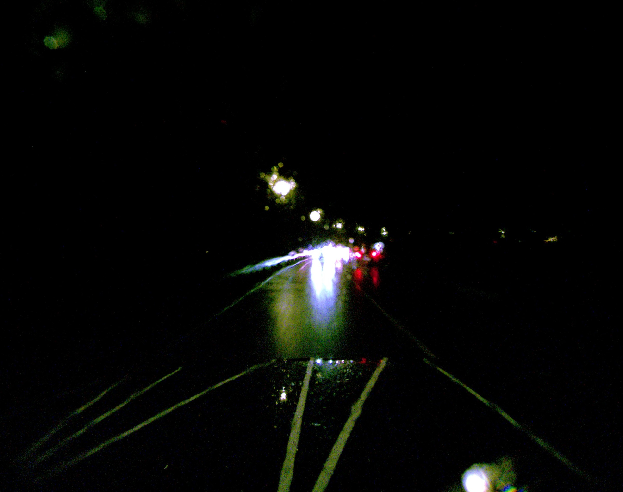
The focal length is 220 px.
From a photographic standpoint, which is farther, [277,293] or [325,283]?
[325,283]

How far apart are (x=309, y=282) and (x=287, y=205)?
11.6 m

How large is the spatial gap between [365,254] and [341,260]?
8140 millimetres

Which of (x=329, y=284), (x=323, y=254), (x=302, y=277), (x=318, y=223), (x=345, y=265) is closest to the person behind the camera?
(x=329, y=284)

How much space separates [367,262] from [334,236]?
50.7 metres

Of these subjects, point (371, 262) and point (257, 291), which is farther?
point (371, 262)

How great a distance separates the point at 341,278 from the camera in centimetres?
1114

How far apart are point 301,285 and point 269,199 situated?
10357mm

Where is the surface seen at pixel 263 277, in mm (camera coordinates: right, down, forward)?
(-2704, 1580, 11945)

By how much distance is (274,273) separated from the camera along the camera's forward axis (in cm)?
1351

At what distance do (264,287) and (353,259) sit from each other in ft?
28.5

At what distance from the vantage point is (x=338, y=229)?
67072mm

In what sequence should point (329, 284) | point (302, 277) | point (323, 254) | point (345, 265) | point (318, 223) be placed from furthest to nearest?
point (318, 223)
point (323, 254)
point (345, 265)
point (302, 277)
point (329, 284)

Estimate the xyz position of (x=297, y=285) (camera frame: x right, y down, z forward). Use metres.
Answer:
(-0.66, 1.60, 9.49)

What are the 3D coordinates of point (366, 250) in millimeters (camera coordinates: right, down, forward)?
(3939, 172, 15881)

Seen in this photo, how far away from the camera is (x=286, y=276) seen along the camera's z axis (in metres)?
12.2

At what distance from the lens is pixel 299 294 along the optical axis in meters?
7.57

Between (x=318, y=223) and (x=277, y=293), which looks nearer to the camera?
(x=277, y=293)

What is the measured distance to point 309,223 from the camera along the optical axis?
1706 inches

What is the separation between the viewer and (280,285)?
973 centimetres

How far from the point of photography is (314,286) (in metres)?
9.31

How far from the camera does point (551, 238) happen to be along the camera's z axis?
48.4 feet

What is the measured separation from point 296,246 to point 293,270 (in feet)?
141
